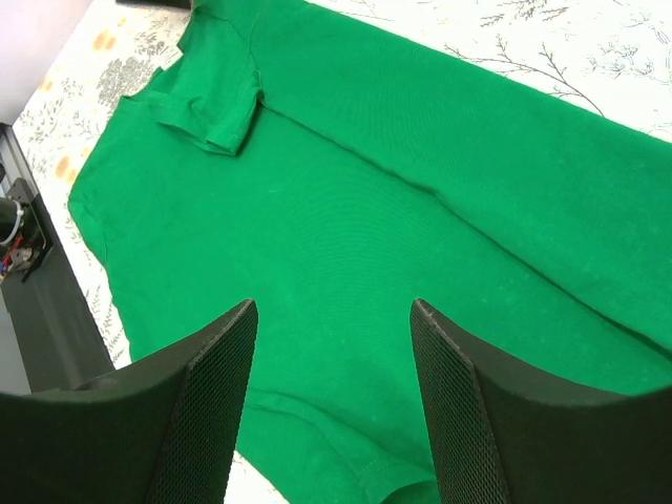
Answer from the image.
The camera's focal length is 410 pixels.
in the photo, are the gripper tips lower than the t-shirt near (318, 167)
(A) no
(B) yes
B

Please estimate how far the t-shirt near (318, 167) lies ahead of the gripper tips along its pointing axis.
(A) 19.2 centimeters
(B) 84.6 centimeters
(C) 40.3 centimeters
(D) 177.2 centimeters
A

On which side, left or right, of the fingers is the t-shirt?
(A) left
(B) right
A

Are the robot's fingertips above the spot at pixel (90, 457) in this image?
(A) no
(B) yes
B

